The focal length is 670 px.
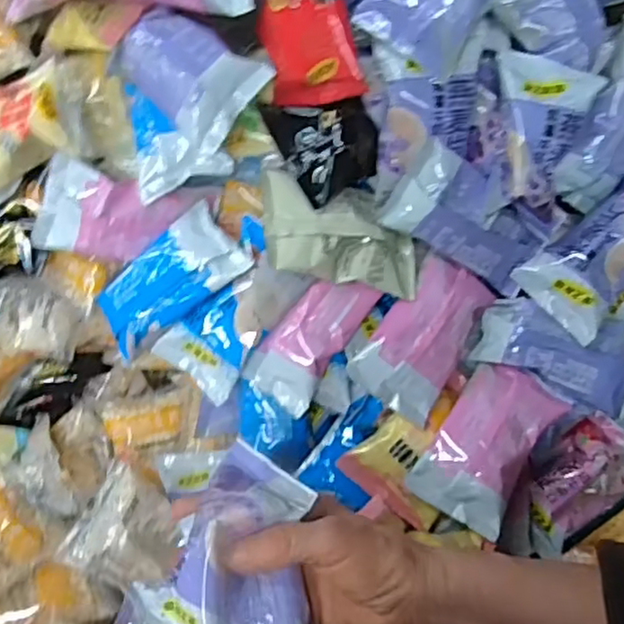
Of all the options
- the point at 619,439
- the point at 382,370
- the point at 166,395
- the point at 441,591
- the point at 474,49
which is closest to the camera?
the point at 441,591

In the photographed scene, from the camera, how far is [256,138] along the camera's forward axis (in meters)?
0.445

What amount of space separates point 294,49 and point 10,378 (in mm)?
342

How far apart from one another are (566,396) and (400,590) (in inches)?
7.82

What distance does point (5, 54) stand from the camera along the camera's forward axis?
43.8 centimetres

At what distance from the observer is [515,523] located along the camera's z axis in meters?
0.485

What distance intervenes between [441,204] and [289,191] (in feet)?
0.326

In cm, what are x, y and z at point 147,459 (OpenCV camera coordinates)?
(-14.1, 12.5, 56.7)

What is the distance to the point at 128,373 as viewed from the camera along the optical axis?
59.0cm

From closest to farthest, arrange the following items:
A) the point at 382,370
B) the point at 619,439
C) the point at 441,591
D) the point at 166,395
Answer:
the point at 441,591 → the point at 382,370 → the point at 619,439 → the point at 166,395

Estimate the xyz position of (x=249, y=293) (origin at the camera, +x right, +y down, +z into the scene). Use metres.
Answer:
(-0.042, -0.013, 0.447)

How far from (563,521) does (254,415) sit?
9.26 inches

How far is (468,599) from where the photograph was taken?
0.360 m

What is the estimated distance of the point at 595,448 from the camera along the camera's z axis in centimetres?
49.2

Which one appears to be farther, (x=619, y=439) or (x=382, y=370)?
(x=619, y=439)

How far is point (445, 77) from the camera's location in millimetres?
409

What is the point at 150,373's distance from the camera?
605mm

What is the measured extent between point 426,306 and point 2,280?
317 millimetres

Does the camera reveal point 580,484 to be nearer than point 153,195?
No

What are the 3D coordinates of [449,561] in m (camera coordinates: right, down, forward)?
(0.074, 0.135, 0.370)

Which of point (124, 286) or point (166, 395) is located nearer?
point (124, 286)

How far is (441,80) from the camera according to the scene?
0.409 metres

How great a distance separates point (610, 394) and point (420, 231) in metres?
0.173
